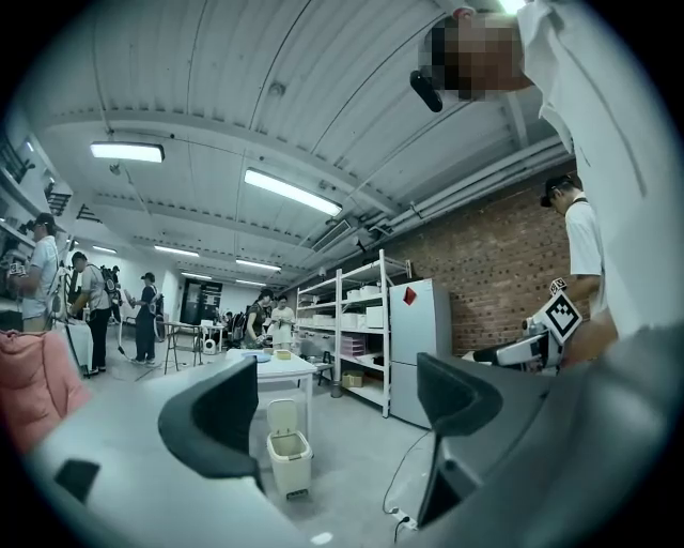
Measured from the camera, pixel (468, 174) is 1.66 m away.
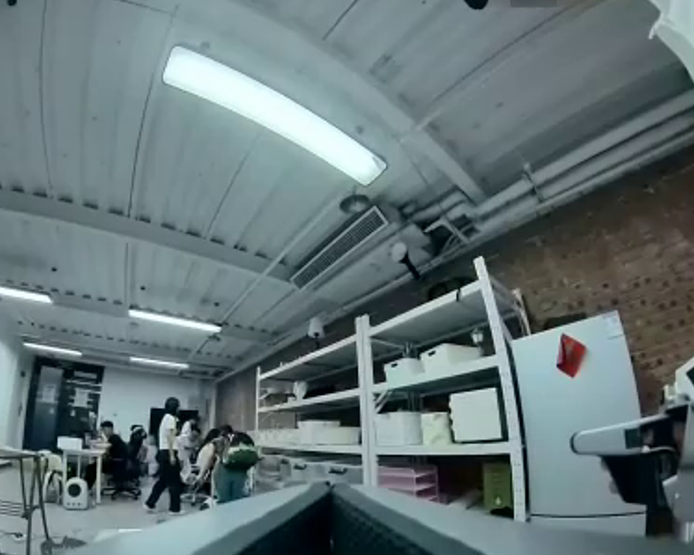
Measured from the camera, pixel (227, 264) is 2.69 m away.
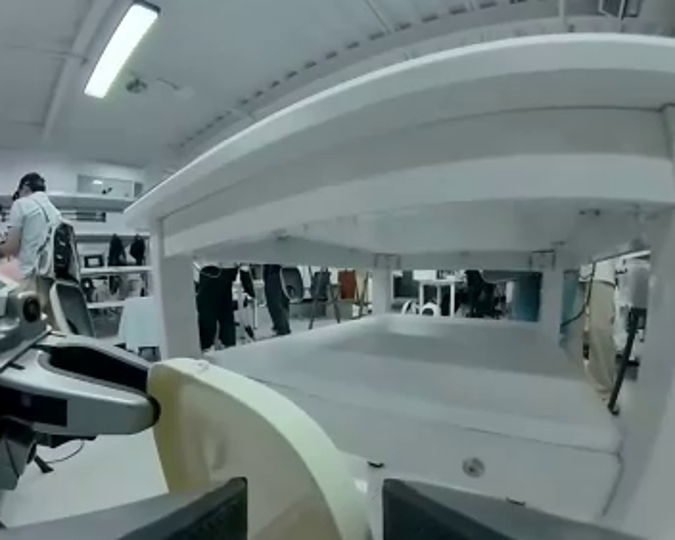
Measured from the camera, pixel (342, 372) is 0.29 m away.
